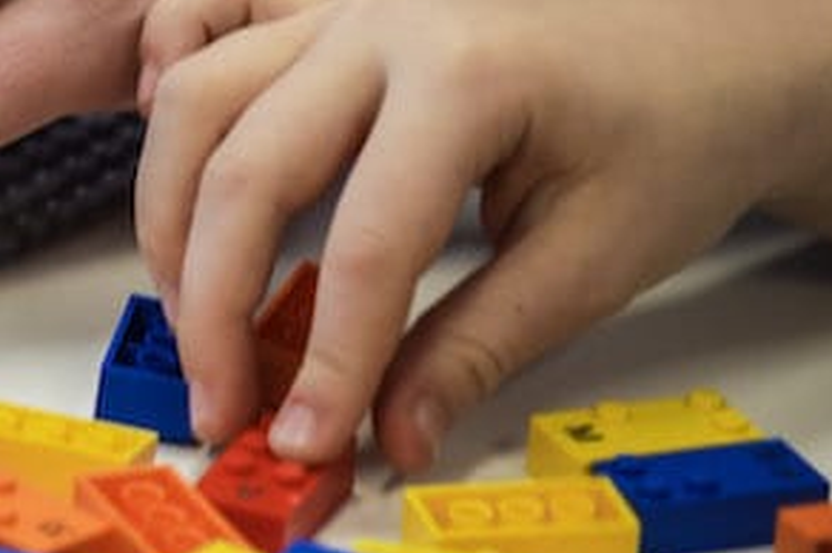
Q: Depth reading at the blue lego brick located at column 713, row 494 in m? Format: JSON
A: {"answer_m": 0.619}
